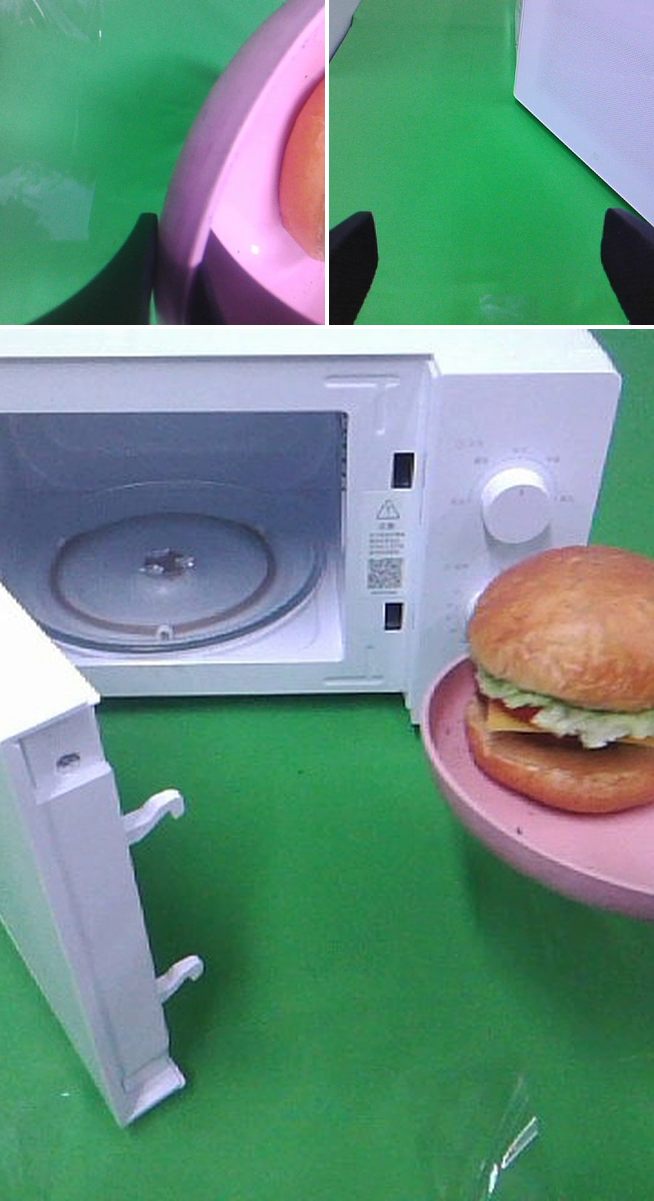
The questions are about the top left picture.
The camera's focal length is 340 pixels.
What's the camera's distance to the surface at (122,260)?
8.6 centimetres or so.
What's the length of the vector from the surface at (51,213) to the plate located at (251,203)?
They're about 13.8 centimetres apart.
In the actual world, the surface at (122,260) is how far from the burger located at (321,169)?
I get 9.4 centimetres.
Between the surface at (40,304) and the plate located at (251,203), which is nearer the lens?
Looks like the plate located at (251,203).
